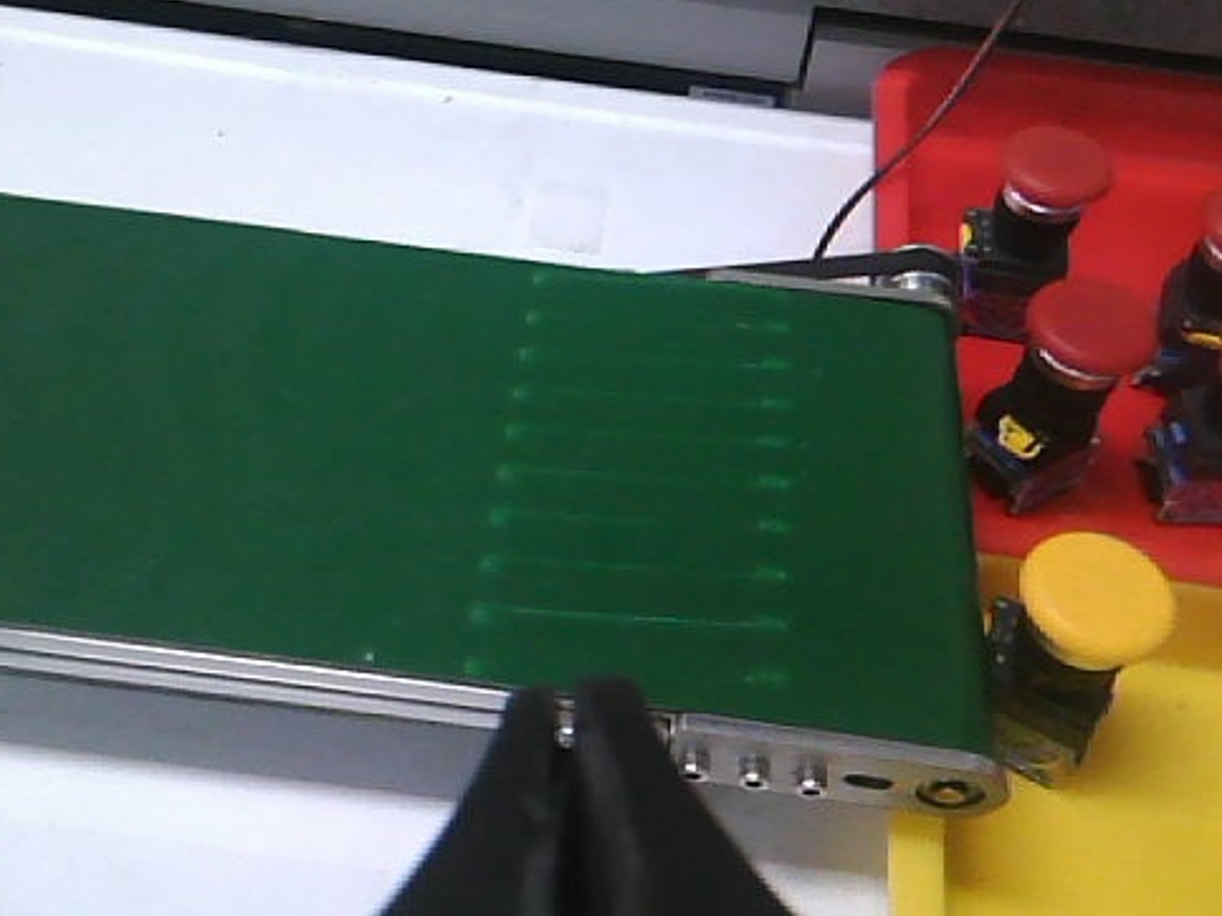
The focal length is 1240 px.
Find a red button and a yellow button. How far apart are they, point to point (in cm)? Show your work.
Red button: pixel (1089, 325), depth ≈ 37.2 cm
Yellow button: pixel (1099, 603), depth ≈ 31.4 cm
Gap across the image ≈ 7.8 cm
Depth gap = 37.2 - 31.4 = 5.8 cm
Total distance = √(gap across the image² + depth gap²) = √(7.8² + 5.8²) = 9.7 cm
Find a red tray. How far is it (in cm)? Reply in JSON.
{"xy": [1185, 135], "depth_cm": 53.0}
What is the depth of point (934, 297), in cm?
38.8
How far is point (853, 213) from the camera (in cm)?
50.9
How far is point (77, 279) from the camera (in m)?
0.379
